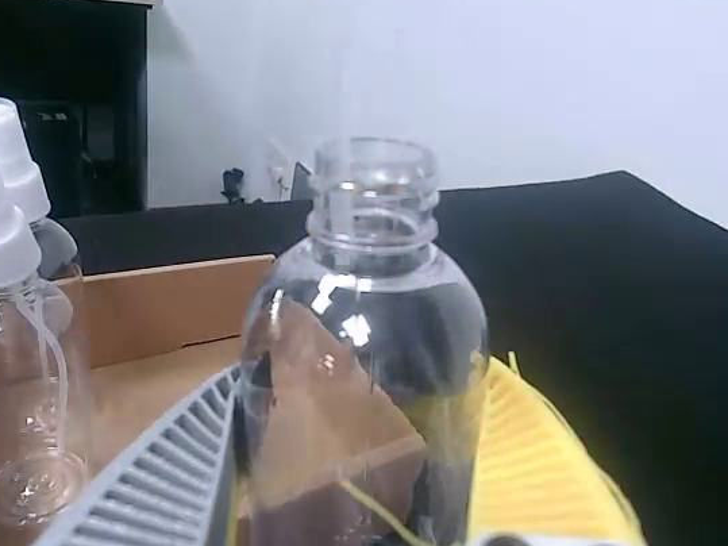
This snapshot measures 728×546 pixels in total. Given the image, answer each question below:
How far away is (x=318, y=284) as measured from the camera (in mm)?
98

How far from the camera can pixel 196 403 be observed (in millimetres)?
110

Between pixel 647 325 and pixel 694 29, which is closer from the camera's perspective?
pixel 647 325

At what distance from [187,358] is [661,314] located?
37.2 cm

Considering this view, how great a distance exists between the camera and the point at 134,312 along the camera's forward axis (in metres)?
0.361

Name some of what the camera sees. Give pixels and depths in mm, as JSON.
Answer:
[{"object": "box", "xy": [162, 302], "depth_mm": 367}, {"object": "open bottle", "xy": [369, 354], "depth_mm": 95}]

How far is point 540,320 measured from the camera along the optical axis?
18.20 inches

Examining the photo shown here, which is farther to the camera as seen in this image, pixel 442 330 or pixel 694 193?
pixel 694 193

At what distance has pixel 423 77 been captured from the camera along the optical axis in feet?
3.411

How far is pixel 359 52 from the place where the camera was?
1178 mm

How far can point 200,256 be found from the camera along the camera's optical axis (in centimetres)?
46.7

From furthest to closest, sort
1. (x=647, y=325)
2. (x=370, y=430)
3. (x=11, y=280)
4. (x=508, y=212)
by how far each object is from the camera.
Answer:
(x=508, y=212)
(x=647, y=325)
(x=11, y=280)
(x=370, y=430)

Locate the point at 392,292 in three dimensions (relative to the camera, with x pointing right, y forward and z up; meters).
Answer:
(0.004, 0.096, -0.003)

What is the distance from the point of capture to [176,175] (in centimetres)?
176.5

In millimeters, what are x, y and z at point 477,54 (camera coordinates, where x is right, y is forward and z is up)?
(170, 932, 327)

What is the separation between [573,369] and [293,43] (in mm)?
1163

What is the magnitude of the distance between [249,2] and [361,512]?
5.420ft

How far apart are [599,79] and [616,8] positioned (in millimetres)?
80
